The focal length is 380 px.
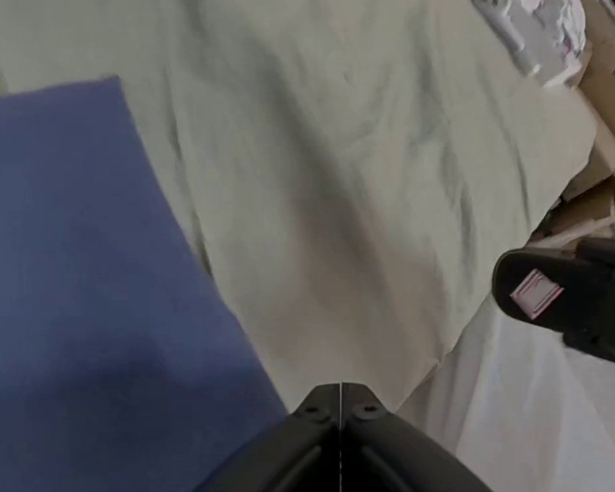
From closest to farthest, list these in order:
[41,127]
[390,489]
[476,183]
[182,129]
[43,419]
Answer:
[390,489] → [43,419] → [41,127] → [182,129] → [476,183]

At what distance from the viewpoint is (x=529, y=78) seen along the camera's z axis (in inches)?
20.17

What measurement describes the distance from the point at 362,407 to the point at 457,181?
8.96 inches

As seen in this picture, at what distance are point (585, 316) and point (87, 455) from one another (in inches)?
7.98

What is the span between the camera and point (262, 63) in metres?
0.208

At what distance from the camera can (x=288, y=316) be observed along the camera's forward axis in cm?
16.9

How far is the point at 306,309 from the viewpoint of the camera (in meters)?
0.175

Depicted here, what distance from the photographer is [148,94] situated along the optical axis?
168 millimetres

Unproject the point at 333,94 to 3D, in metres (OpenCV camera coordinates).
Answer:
(0.016, -0.100, 0.235)

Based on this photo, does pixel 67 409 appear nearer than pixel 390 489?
No

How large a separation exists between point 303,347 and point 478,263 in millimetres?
156

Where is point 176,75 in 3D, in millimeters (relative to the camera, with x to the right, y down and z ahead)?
(-70, -88, 178)

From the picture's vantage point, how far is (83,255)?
12.4 centimetres

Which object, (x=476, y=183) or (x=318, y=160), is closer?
(x=318, y=160)

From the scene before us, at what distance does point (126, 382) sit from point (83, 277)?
4.0 centimetres

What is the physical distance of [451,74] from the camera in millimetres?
339

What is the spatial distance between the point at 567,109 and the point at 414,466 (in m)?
0.781

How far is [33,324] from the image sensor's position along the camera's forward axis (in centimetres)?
10.7

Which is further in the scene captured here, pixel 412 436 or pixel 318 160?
pixel 318 160

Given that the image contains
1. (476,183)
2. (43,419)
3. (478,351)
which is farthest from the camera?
(476,183)

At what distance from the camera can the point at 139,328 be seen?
0.414ft

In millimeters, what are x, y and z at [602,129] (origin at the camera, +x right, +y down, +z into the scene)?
(1001, -398, 977)
